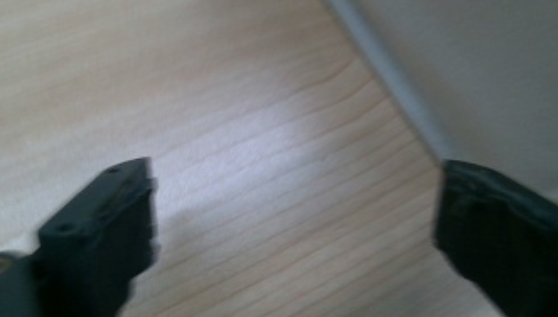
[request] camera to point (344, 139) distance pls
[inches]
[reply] around 5 inches
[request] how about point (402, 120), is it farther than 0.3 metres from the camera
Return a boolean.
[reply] false
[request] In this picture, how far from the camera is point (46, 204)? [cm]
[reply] around 12 centimetres
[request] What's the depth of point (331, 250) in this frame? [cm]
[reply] around 12 centimetres
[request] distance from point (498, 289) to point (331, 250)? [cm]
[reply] around 5 centimetres
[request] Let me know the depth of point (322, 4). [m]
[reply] around 0.15 metres
